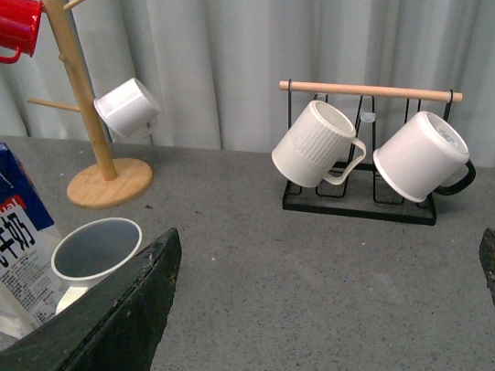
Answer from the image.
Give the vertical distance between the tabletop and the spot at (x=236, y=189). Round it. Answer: ~0 cm
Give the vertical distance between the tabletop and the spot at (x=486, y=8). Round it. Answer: ~26 cm
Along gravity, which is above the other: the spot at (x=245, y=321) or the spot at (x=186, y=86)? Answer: the spot at (x=186, y=86)
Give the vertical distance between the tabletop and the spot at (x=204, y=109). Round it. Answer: ~9 cm
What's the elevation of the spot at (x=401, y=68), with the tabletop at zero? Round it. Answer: ~16 cm
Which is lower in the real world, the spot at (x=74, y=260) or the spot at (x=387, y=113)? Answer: the spot at (x=74, y=260)
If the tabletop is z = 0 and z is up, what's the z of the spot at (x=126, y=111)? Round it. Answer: ~14 cm
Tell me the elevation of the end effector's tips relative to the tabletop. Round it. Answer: ~28 cm
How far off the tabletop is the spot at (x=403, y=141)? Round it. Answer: ~13 cm
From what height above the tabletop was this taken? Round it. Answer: ~35 cm
